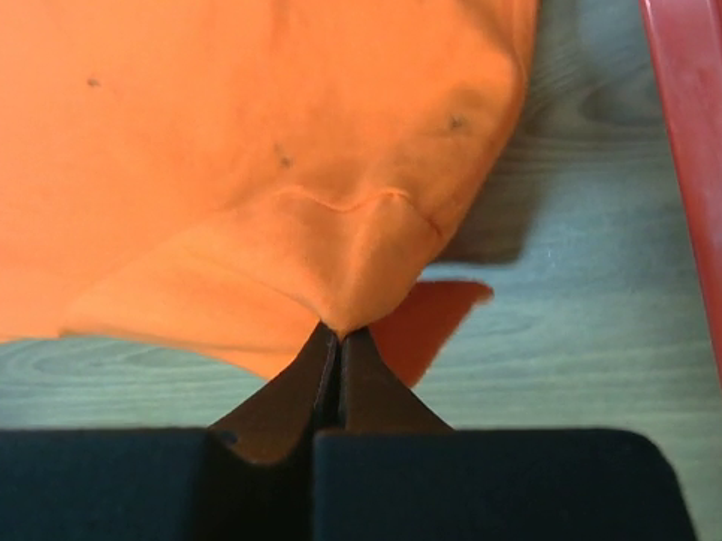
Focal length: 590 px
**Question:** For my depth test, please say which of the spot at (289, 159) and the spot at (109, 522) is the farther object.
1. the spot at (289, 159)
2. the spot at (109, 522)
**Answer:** 1.

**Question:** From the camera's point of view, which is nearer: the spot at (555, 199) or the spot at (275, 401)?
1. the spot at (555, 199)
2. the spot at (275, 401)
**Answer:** 2.

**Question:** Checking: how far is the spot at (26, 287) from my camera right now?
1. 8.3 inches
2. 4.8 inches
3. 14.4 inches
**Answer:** 3.

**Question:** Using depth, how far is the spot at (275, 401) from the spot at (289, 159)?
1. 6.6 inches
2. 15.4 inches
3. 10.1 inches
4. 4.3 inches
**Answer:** 1.

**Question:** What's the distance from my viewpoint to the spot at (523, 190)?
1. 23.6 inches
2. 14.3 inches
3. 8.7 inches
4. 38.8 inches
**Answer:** 3.

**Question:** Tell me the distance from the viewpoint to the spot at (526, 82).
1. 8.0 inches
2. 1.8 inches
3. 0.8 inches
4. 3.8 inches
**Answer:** 1.

